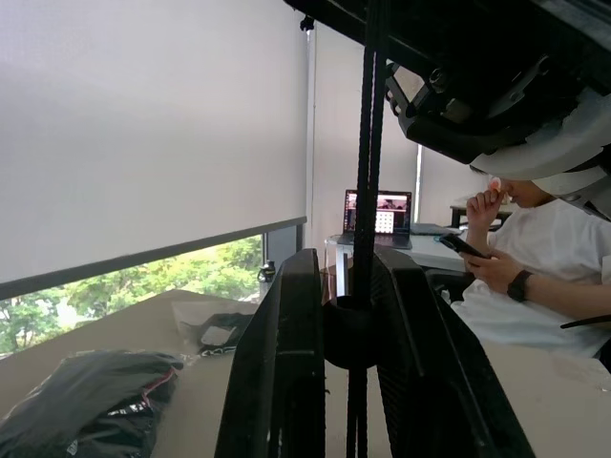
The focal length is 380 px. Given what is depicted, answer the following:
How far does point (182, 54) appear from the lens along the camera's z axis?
2.850 ft

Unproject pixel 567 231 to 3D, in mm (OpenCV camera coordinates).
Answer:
(584, -1, 836)

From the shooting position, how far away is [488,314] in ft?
2.893

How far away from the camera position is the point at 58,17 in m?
0.631

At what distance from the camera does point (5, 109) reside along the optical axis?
0.570 m

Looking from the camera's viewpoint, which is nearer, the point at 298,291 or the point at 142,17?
the point at 298,291

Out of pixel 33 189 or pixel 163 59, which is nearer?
pixel 33 189

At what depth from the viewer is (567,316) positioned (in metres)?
0.807

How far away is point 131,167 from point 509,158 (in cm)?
78.6

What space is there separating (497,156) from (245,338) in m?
0.112

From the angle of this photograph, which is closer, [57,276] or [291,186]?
[57,276]

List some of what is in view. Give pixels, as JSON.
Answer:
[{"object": "drawstring cord", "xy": [368, 143]}]

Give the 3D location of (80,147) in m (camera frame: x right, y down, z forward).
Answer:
(-0.412, -0.154, 0.678)

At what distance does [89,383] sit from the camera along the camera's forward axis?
0.331 meters

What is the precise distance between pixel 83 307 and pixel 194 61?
2.047 feet

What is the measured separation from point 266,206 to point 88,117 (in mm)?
639

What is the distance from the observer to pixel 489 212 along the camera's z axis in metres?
0.908

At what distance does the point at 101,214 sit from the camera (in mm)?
720
